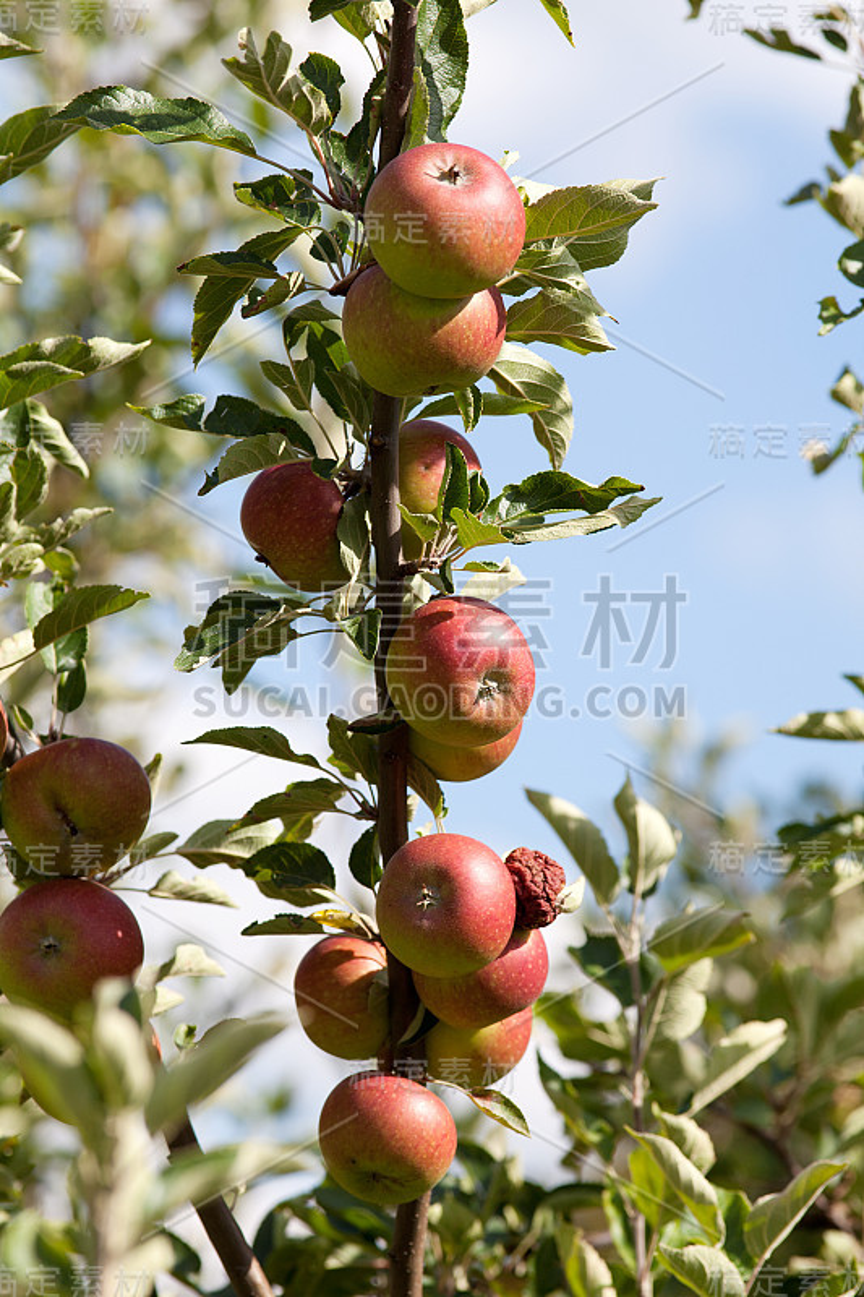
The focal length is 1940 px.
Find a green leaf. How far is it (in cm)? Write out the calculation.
Position in the image: (154, 119)
Endpoints: (67, 104), (248, 136)
Span in the image = √((248 − 67)² + (136 − 104)²) = 184 px
Physical span ≈ 8.7 cm
Depth = focal length × physical span / span in the image = 1940 × 8.7 / 184 = 91.7 cm
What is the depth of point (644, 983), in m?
1.238
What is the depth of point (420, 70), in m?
0.913
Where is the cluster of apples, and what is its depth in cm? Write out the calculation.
Position in the image: (453, 980)
Endpoints: (349, 1190), (488, 850)
Span in the image = √((488 − 349)² + (1190 − 850)²) = 367 px
Physical span ≈ 17.2 cm
Depth = focal length × physical span / span in the image = 1940 × 17.2 / 367 = 90.9 cm
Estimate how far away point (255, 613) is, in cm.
94.0
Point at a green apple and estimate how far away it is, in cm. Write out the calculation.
Position in the image: (420, 336)
Endpoints: (342, 326), (501, 346)
Span in the image = √((501 − 342)² + (346 − 326)²) = 160 px
Physical span ≈ 7.3 cm
Depth = focal length × physical span / span in the image = 1940 × 7.3 / 160 = 88.5 cm
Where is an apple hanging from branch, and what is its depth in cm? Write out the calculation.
Position in the image: (444, 221)
Endpoints: (368, 195), (521, 247)
Span in the image = √((521 − 368)² + (247 − 195)²) = 162 px
Physical span ≈ 7.2 cm
Depth = focal length × physical span / span in the image = 1940 × 7.2 / 162 = 86.2 cm
